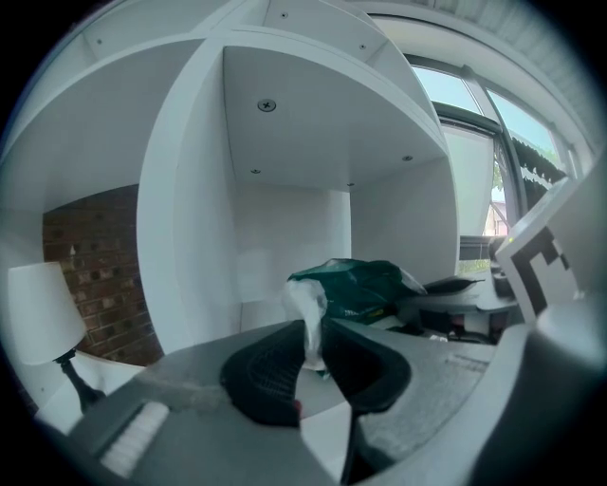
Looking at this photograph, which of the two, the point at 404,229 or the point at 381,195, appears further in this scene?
the point at 381,195

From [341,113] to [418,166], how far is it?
6.15 inches

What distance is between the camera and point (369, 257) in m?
0.28

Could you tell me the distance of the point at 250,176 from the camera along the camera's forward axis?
0.733 ft

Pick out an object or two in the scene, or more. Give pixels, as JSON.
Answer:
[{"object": "pack", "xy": [361, 289]}]

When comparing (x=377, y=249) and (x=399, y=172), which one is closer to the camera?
(x=399, y=172)

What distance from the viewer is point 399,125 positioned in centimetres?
10.0

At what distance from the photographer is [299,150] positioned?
0.16m

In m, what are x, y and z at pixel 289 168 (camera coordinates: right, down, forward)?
(-0.027, -0.121, 0.209)

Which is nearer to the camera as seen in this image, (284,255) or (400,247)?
(400,247)

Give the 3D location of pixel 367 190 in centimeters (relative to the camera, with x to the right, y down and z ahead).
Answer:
(12.7, -11.5, 27.6)

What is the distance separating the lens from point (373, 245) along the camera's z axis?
0.898 feet

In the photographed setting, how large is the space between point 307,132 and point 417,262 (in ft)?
0.75

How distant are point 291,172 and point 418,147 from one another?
18.7cm

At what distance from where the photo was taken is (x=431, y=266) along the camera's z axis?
165mm

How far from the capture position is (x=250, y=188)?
0.823 feet

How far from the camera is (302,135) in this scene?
130mm

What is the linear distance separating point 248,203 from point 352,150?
19.6 cm
